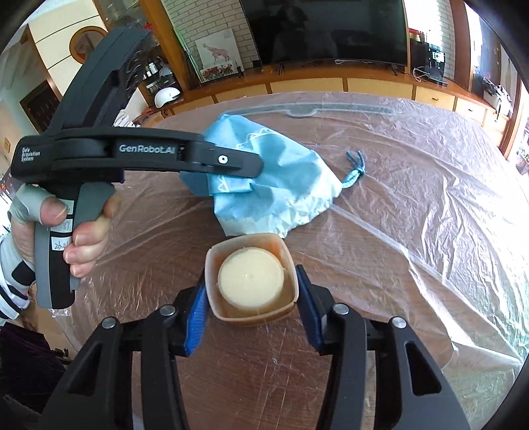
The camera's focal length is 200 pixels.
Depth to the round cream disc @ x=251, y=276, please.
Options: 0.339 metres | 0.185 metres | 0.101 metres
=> 0.101 metres
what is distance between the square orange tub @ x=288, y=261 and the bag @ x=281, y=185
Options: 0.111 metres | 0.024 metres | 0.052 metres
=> 0.052 metres
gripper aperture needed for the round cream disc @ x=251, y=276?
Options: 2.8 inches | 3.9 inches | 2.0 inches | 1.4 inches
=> 1.4 inches
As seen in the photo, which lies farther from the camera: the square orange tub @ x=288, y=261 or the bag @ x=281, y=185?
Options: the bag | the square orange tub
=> the bag
